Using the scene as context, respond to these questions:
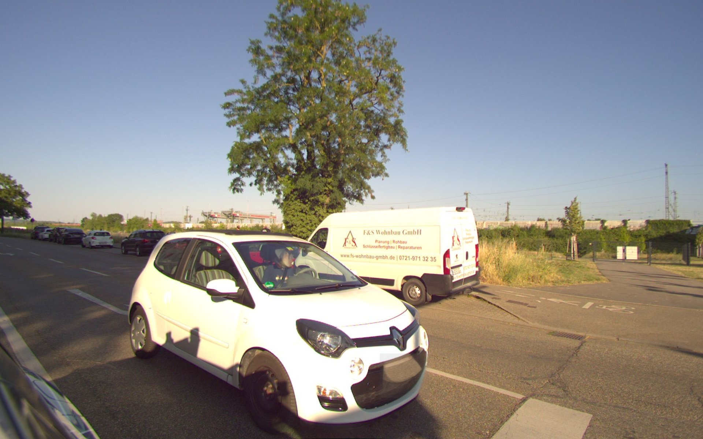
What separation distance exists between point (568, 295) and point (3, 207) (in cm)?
8730

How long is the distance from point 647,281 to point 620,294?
558 centimetres

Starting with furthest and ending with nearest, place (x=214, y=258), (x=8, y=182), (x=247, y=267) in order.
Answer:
(x=8, y=182) > (x=247, y=267) > (x=214, y=258)

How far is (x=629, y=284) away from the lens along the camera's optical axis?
46.0 ft

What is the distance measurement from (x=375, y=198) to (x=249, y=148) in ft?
26.0

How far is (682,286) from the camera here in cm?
1383

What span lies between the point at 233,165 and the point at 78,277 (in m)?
11.7

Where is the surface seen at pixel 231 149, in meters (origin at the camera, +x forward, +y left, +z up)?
(19.48, 6.10, 3.56)

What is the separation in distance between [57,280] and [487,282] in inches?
521

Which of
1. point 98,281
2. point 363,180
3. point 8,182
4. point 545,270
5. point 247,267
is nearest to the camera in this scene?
point 247,267

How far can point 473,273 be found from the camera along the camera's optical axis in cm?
982

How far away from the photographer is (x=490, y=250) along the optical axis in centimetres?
1396

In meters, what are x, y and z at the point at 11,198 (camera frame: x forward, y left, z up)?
(67.55, 61.80, 3.53)

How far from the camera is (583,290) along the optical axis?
1166cm

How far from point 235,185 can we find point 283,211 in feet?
14.7

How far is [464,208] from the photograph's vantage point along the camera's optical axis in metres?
9.43

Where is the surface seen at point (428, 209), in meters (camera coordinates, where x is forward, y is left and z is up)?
(9.09, -2.06, 0.21)

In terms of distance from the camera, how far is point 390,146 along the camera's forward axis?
26004mm

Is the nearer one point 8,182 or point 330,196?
point 330,196

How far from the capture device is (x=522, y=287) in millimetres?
12040

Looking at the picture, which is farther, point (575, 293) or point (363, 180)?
point (363, 180)

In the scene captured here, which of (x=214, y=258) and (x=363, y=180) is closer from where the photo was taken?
(x=214, y=258)

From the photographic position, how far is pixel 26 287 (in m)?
9.04
